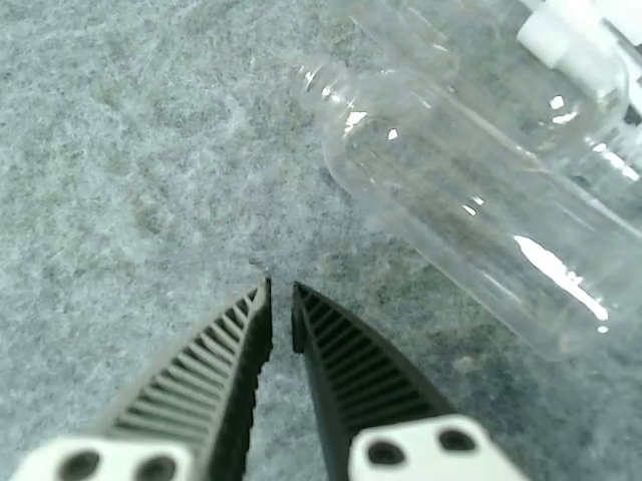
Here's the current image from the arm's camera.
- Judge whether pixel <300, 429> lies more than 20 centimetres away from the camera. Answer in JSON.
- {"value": false}
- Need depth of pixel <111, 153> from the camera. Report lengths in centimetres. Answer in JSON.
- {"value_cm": 16.6}
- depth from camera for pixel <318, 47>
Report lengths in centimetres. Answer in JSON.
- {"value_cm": 16.4}
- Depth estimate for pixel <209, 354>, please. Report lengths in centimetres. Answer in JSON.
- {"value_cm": 10.2}
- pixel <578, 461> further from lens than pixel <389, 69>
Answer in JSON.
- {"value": false}
